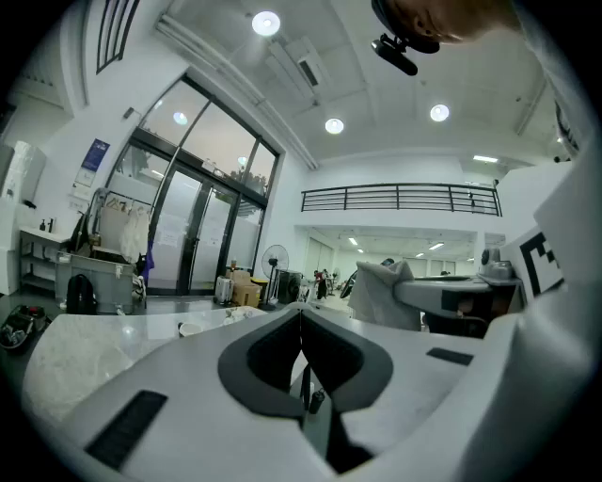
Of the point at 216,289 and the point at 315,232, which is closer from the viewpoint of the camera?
the point at 216,289

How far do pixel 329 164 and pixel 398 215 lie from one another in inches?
121.32

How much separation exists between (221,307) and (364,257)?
6448 millimetres

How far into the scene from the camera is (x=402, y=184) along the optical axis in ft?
10.399

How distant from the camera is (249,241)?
3668 millimetres

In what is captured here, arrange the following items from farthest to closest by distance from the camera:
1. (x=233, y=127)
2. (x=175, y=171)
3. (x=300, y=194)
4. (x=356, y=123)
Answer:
(x=300, y=194), (x=356, y=123), (x=233, y=127), (x=175, y=171)

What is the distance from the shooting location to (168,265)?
6.735 feet

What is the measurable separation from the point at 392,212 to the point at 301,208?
2.962 m

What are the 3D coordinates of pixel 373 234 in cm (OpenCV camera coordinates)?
(264.4, -18.0, 467.3)

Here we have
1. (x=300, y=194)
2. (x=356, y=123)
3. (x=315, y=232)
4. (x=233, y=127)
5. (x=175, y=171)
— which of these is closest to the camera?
(x=175, y=171)

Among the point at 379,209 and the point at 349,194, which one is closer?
the point at 379,209

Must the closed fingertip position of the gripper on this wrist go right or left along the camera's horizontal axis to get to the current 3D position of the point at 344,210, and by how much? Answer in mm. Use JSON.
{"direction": "right", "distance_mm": 1336}

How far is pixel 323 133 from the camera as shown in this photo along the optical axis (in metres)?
3.882

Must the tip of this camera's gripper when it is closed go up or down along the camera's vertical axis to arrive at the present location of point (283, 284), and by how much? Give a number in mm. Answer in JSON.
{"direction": "down", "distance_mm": 1084}

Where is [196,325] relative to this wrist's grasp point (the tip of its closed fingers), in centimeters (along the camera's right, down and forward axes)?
(-43.4, 30.1, 35.0)

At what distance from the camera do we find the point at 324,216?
4313 millimetres

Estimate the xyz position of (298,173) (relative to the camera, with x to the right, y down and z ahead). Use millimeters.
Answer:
(-13, -2403, 4862)

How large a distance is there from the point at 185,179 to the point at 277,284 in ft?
10.162

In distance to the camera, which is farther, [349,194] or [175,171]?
[349,194]

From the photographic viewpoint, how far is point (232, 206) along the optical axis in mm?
3161

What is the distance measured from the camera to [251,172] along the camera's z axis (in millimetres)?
3560

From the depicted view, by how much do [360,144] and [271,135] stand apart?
9.055 feet

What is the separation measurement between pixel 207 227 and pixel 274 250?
156.1cm

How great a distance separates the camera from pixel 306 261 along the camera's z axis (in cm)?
544.5

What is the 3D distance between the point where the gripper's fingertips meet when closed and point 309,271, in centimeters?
579.6

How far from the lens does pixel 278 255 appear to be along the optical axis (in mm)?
3393

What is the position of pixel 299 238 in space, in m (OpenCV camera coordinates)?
(0.020, -0.047, 5.020)
